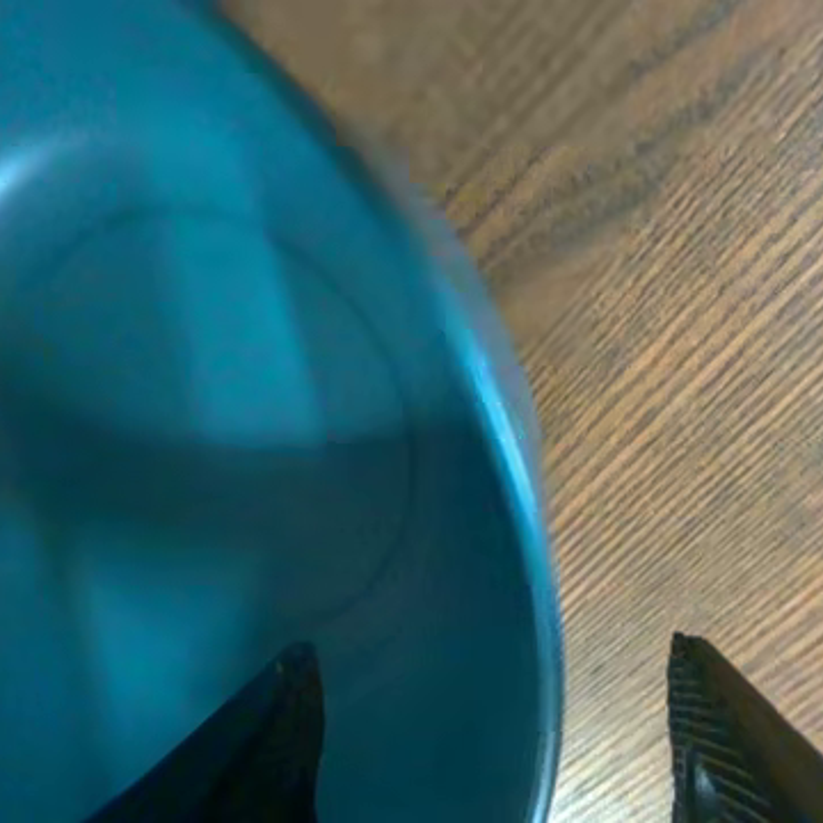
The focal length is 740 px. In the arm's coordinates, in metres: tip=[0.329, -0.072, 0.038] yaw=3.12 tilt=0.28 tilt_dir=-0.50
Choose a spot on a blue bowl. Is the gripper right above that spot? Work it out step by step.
Blue bowl: at (145, 433)
Where the gripper would land: (541, 516)
Error right in the image ≈ -0.084 m
Error up in the image ≈ 0.010 m
Image right, in the arm's axes = (cos(yaw), sin(yaw)) = (cos(3.12), sin(3.12)) = (-1.000, 0.022)
Image up, in the arm's axes = (-sin(yaw), cos(yaw)) = (-0.022, -1.000)
Move = error right * image right + error up * image up = -0.084 * (-1.000, 0.022) + 0.010 * (-0.022, -1.000) = (0.084, -0.012) m
New position = tip + move = (0.329, -0.072) + (0.084, -0.012) = (0.413, -0.084) m
Length of the move = sqrt(0.084^2 + (-0.012)^2) = 0.085 m
Lined up (within 0.02 m)? 0.085 >= 0.02, so no
